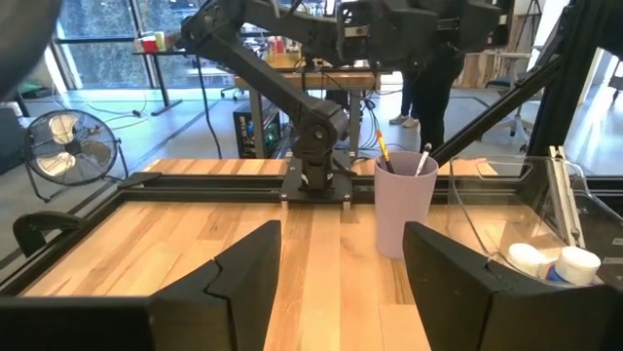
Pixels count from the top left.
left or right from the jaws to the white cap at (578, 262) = right
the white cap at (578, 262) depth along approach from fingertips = 0.130 metres
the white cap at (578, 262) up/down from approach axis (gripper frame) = 0.103 metres down
